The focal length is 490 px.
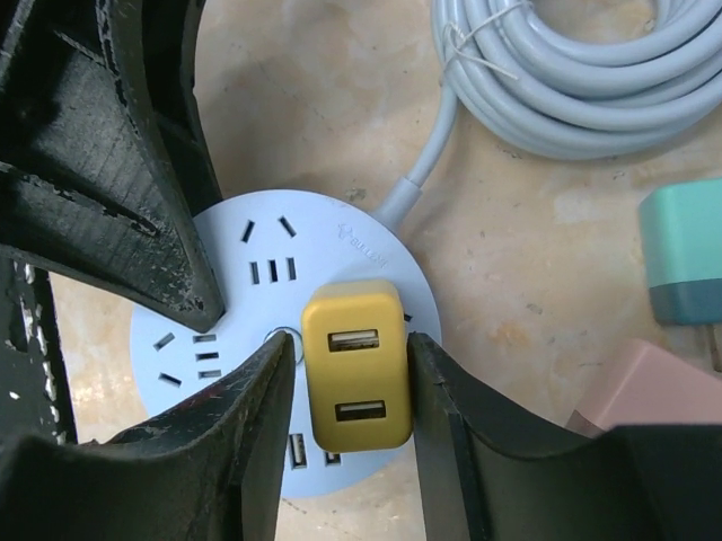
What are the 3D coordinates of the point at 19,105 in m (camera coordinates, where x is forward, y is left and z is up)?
(0.132, 0.093, 0.045)

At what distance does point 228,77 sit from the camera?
22.8 centimetres

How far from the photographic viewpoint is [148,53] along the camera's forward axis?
0.173m

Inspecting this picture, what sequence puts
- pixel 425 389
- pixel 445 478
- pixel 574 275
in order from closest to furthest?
1. pixel 445 478
2. pixel 425 389
3. pixel 574 275

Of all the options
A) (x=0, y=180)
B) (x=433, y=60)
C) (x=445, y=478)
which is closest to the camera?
(x=445, y=478)

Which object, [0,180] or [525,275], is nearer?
[0,180]

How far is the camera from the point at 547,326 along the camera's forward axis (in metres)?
0.182

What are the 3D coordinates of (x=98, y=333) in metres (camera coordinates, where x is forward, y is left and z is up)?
(0.237, 0.127, -0.030)

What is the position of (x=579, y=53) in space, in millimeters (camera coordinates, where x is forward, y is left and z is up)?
(153, -69, 69)

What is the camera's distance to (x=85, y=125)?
0.459ft

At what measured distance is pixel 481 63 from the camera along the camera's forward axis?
0.162m

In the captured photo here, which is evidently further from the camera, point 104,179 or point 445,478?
point 104,179

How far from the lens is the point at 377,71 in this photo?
0.685 ft

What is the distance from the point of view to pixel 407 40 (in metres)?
0.206

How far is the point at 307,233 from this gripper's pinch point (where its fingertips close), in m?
0.039

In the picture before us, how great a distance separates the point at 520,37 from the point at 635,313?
104mm

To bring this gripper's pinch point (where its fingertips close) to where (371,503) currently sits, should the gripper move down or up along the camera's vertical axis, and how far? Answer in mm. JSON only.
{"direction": "down", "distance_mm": 72}

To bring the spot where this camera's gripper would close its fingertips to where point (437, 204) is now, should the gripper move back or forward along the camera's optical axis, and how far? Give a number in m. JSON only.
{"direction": "forward", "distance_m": 0.048}

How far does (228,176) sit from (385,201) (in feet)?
0.287

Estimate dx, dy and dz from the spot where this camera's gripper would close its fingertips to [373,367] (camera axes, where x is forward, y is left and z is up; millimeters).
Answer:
(-22, -5, -4)

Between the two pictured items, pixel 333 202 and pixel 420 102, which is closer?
pixel 333 202

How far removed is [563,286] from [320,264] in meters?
0.092

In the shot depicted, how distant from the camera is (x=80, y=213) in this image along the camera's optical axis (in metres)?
0.148

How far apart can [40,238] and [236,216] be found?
58 mm

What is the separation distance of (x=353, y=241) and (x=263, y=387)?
6.9 centimetres

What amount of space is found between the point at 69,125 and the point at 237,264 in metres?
0.062

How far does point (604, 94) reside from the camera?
0.505ft
